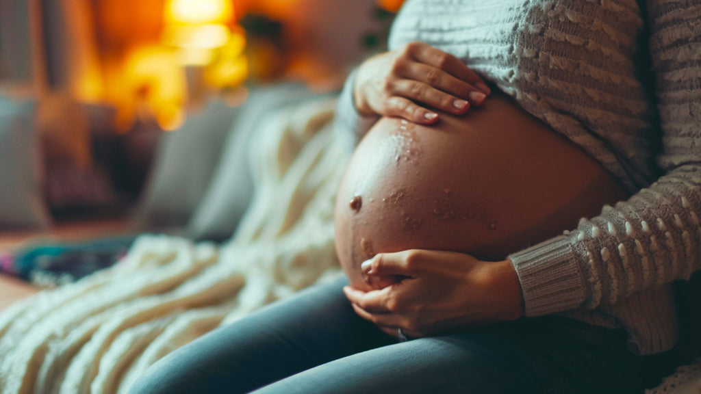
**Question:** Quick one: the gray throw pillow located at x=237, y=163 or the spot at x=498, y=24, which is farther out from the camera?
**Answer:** gray throw pillow located at x=237, y=163

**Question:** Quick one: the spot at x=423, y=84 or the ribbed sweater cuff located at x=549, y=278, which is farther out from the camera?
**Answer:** spot at x=423, y=84

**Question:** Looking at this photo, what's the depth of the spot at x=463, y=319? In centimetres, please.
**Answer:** 75.4

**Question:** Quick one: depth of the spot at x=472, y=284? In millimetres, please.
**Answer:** 733

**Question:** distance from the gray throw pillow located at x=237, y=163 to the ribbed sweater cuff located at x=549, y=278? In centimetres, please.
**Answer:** 111.0

